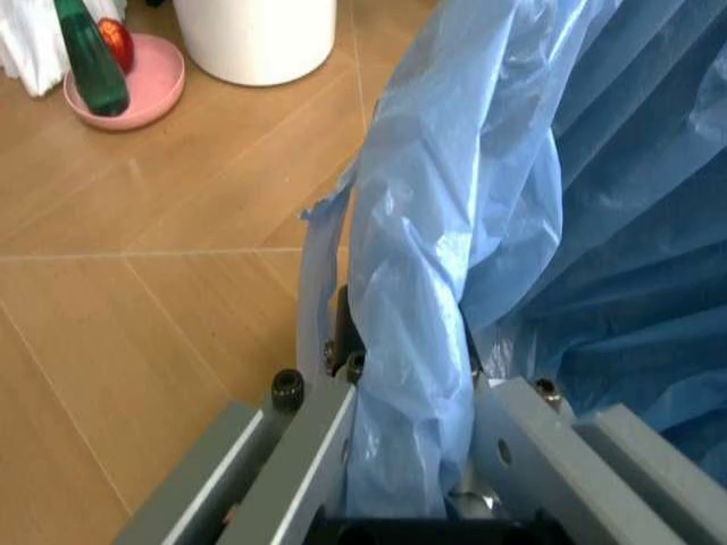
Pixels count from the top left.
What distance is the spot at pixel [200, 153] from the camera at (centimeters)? 64.0 cm
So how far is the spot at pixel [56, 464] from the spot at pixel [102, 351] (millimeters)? 106 mm
